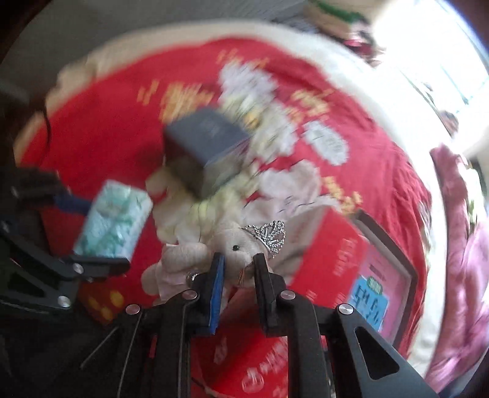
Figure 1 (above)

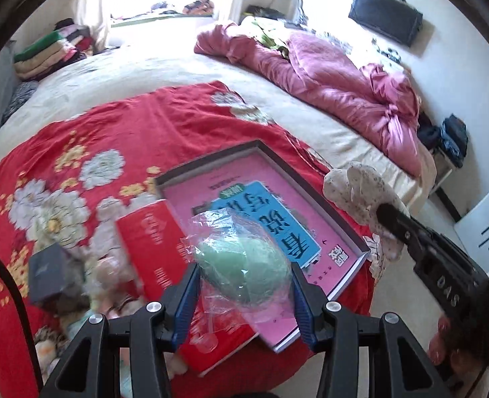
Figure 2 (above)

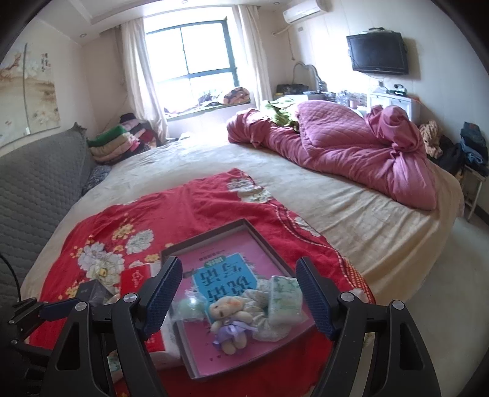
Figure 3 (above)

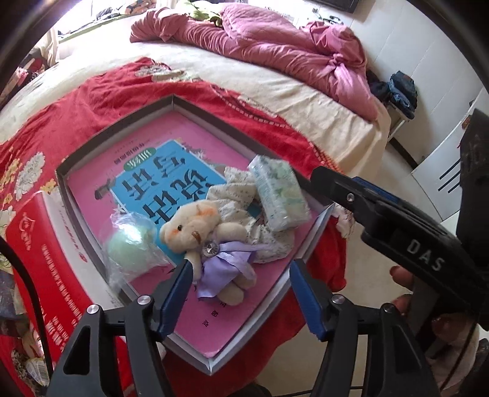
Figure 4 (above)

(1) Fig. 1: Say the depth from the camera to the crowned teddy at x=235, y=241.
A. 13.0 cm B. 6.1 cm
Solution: A
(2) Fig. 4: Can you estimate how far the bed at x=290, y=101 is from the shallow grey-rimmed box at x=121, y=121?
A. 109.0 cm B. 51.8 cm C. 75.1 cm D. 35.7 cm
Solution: D
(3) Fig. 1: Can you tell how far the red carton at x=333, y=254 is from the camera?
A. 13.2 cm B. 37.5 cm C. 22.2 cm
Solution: A
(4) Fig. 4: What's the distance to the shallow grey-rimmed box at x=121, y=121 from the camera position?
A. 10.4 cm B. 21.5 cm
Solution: B
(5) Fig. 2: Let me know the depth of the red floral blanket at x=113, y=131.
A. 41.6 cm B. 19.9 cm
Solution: A
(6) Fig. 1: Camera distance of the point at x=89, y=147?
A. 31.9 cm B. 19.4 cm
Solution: B
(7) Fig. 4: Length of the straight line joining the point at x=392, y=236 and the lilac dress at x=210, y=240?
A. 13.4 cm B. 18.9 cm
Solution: A
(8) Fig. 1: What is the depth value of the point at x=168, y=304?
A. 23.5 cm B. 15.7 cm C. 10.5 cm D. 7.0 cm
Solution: D
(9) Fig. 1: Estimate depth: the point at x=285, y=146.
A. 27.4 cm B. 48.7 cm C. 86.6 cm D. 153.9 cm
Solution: A
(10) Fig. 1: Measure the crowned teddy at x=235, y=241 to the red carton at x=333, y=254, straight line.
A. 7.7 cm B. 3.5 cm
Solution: A
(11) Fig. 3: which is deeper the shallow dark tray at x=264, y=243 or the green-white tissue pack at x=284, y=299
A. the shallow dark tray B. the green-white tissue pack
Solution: A
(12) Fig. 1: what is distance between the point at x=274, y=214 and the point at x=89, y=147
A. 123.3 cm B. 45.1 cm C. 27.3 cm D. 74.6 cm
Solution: C
